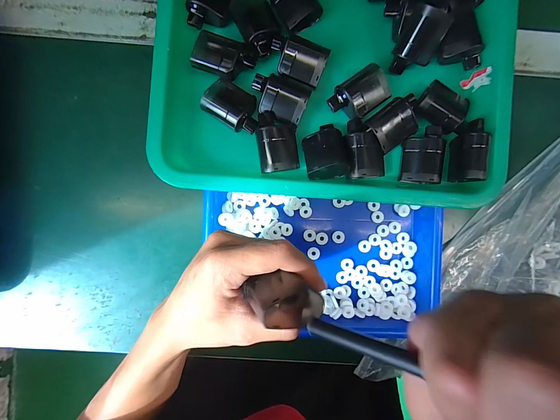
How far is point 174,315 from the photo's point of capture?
18.9cm

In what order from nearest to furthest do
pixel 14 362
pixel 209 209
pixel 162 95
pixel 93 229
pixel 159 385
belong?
pixel 159 385 < pixel 162 95 < pixel 209 209 < pixel 93 229 < pixel 14 362

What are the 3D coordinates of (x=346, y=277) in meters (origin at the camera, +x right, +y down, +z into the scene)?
(0.074, 0.075, 0.295)

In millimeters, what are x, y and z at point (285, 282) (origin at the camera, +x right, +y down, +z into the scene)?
(4, 45, 165)

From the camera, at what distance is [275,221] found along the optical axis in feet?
0.95

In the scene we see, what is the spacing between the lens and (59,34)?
0.30 m

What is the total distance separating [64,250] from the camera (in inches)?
11.75

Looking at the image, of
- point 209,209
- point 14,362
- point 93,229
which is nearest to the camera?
point 209,209

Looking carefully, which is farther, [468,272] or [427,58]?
[468,272]

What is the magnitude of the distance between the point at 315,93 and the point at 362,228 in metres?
0.15

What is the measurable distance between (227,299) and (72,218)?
9.75 inches

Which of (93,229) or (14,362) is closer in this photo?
(93,229)

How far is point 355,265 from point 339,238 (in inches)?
1.40

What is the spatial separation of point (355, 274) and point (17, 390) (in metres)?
1.48

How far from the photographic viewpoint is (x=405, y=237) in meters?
0.30

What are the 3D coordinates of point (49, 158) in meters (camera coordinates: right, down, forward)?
(-0.261, -0.058, 0.300)

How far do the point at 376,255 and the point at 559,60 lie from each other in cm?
32.0

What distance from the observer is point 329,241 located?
29.5cm

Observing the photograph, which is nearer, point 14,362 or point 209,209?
point 209,209

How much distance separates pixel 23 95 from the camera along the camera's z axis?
0.29m

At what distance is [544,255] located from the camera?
0.30m

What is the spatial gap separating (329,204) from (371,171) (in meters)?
0.06

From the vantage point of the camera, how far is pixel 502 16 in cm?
25.0
